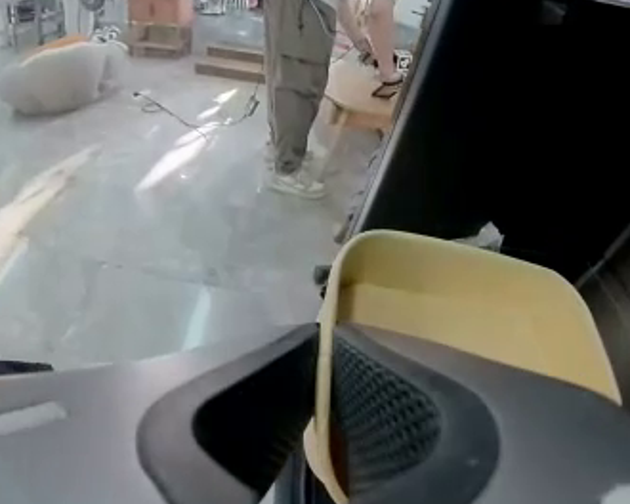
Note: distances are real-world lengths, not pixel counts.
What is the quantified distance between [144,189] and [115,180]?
0.153 metres

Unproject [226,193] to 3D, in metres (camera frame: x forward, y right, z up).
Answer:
(1.157, -0.369, 0.231)

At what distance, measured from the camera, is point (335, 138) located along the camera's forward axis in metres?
1.146

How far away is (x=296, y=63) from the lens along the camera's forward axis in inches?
32.11

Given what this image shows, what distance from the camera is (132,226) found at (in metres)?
0.963

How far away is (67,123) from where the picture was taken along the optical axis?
1267 millimetres

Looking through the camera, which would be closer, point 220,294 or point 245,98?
point 220,294

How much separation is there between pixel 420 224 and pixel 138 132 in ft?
5.343

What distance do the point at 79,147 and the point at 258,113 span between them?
1058mm

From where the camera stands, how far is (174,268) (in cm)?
90.1

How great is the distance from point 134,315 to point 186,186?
58.8cm

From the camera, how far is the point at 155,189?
1.098 metres

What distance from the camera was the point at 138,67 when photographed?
6.442 ft

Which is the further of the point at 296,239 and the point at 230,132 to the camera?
the point at 230,132

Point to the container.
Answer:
(470,317)

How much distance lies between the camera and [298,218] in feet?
3.723

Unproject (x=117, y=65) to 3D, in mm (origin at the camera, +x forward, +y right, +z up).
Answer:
(1484, -1374, 1174)

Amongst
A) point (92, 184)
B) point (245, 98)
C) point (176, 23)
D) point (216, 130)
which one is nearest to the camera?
point (92, 184)
